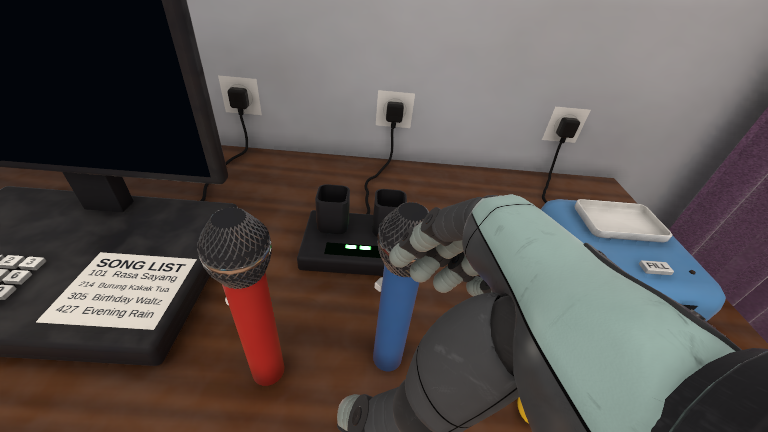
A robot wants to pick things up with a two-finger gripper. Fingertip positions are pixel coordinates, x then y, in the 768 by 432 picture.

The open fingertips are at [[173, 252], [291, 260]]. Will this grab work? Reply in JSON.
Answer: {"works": true}

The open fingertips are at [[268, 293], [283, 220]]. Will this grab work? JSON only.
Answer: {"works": false, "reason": "slips"}

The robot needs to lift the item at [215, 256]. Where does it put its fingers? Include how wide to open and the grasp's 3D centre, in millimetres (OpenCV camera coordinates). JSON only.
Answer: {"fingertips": [[180, 246], [288, 260]], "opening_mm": 86, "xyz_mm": [-117, 30, 267]}

